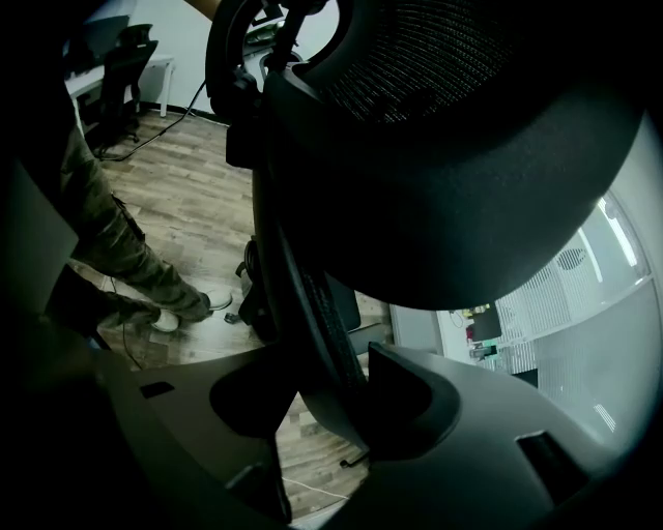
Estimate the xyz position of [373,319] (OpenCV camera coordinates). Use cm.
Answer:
(40.7, 54.8, 152.0)

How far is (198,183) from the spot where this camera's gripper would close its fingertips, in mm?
1572

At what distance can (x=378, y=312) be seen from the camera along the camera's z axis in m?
1.595

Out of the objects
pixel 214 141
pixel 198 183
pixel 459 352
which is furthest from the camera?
pixel 214 141

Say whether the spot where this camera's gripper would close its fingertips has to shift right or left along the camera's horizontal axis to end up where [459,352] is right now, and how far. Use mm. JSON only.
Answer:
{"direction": "right", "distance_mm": 818}

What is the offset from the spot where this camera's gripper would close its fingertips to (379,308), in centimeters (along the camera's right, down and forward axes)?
(50.7, 41.7, 151.6)

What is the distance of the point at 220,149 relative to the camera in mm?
1183

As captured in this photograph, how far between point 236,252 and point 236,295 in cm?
30.9

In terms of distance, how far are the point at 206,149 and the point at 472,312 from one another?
2780mm

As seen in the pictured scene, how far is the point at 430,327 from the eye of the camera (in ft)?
4.321

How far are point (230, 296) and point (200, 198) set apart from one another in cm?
81.8

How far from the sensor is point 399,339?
153.6 centimetres

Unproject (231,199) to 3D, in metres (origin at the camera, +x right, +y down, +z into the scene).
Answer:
(-0.842, -0.550, 1.103)

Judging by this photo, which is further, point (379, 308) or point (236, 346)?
point (379, 308)

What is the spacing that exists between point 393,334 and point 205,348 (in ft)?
5.543

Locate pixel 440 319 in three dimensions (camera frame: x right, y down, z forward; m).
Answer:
(0.597, 0.299, 0.747)

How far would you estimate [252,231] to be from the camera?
3.672 feet

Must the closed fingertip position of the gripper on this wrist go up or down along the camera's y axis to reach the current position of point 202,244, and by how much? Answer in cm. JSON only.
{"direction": "up", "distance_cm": 19.3}

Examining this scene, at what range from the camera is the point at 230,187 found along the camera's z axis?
1129 millimetres

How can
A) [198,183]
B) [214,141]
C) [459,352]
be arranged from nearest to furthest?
[459,352], [198,183], [214,141]

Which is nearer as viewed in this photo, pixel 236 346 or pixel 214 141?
pixel 236 346

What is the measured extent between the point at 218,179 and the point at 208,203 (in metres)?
0.293

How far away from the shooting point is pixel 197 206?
91.2 cm

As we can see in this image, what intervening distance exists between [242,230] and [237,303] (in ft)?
1.814

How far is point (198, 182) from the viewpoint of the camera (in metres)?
0.964

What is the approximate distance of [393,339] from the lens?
61.97 inches
